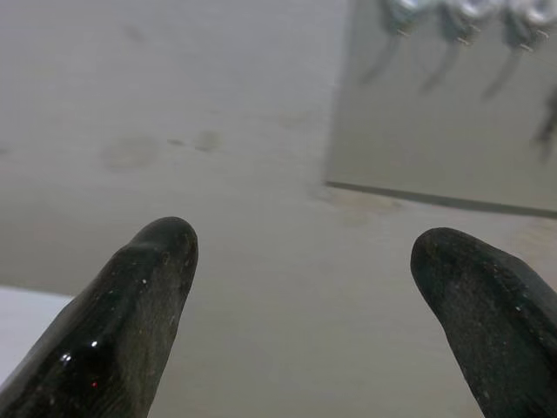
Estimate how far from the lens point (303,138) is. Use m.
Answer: approx. 0.399m
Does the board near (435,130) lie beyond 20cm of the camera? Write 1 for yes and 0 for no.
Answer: 1
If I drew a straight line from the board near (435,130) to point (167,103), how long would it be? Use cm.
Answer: approx. 29.8cm
